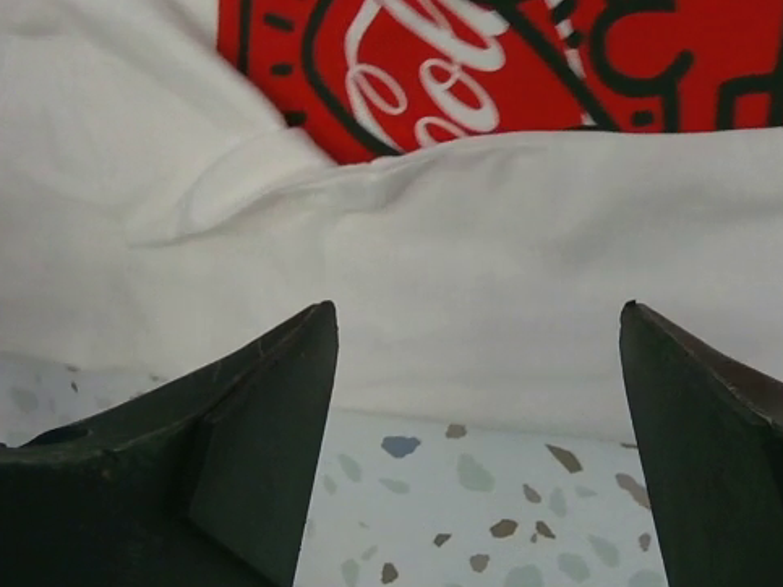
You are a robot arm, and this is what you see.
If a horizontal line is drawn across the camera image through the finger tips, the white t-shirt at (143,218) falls above it.
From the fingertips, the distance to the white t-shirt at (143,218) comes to 24.1 cm.
